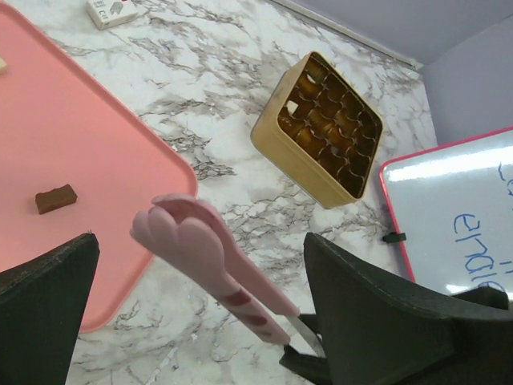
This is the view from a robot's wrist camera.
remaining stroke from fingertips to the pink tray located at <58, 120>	8.5 inches
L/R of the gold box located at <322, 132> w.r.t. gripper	right
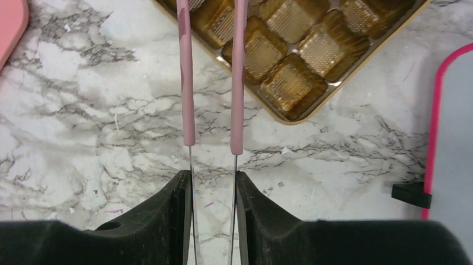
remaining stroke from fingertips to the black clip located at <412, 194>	1.2 inches
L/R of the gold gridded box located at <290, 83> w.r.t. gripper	right
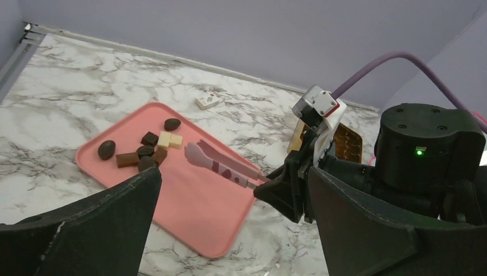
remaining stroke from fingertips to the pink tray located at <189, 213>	4.0 inches
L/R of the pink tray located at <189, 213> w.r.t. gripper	left
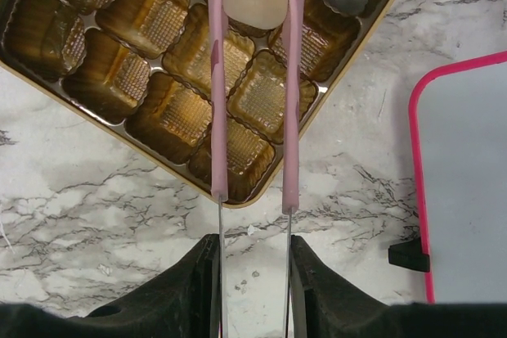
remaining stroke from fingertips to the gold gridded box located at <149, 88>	4.7 inches
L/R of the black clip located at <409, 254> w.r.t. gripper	right
